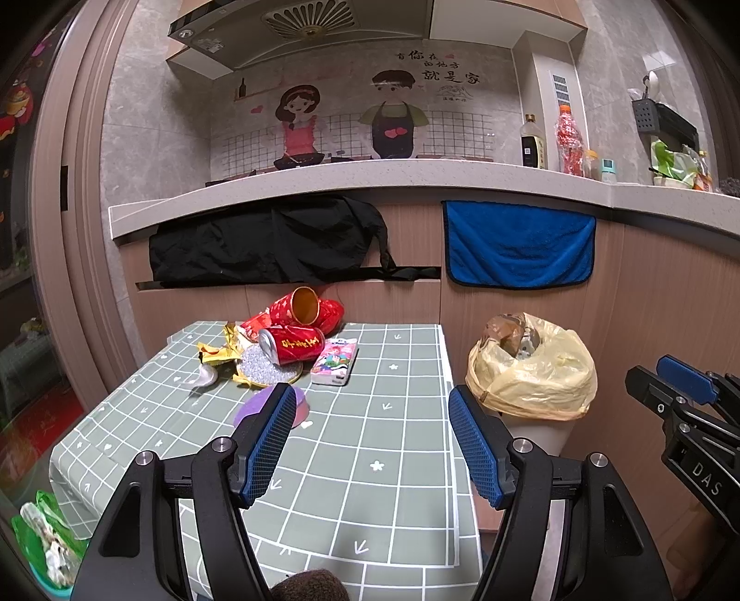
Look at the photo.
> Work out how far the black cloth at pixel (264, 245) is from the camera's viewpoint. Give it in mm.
Its depth is about 556 millimetres.
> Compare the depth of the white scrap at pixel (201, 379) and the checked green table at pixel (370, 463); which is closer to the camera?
The checked green table, I think.
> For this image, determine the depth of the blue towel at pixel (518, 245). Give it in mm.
505 millimetres, roughly.
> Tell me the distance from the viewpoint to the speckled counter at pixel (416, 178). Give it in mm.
Approximately 475 millimetres.
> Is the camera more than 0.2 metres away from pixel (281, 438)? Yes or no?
No
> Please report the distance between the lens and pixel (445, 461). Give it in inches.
About 10.7 inches.
